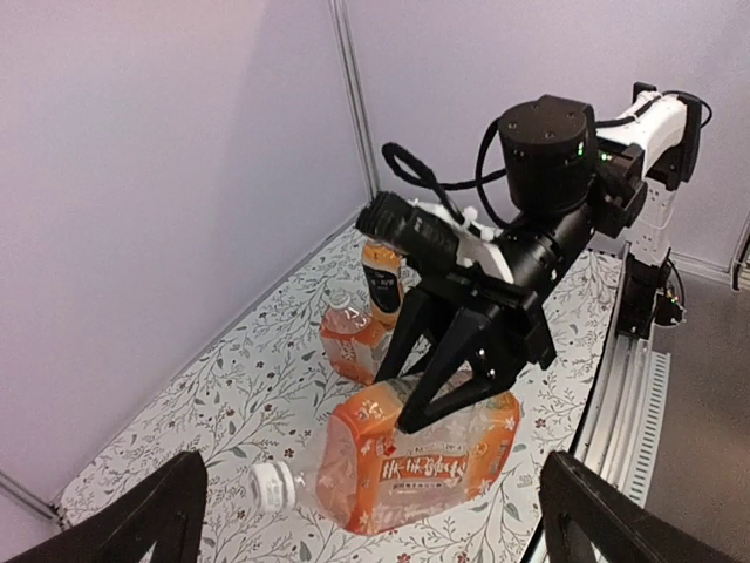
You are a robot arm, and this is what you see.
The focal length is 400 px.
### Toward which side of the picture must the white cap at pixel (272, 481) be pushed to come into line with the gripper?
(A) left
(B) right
(B)

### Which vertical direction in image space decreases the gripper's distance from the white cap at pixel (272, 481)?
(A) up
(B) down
(B)

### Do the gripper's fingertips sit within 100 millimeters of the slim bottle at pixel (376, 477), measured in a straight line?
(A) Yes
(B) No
(B)

